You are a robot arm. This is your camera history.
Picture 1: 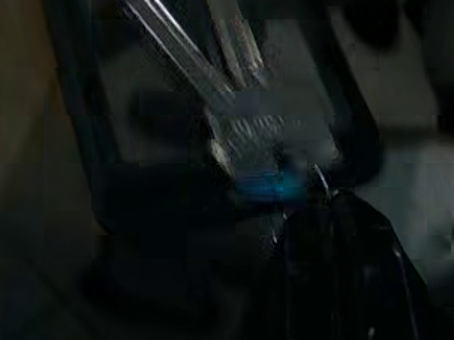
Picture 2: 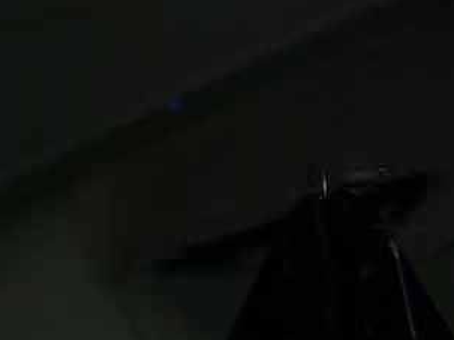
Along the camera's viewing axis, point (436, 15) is 717 millimetres out.
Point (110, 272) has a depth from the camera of 699 millimetres.
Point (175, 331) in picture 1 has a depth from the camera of 842 millimetres.
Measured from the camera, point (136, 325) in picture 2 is 677 millimetres away.
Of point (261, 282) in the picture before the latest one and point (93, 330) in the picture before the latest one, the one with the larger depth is point (93, 330) in the picture before the latest one.
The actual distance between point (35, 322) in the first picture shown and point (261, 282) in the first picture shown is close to 790 millimetres.
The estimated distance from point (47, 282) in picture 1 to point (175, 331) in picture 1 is 184 millimetres.
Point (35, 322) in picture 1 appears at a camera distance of 813 millimetres.
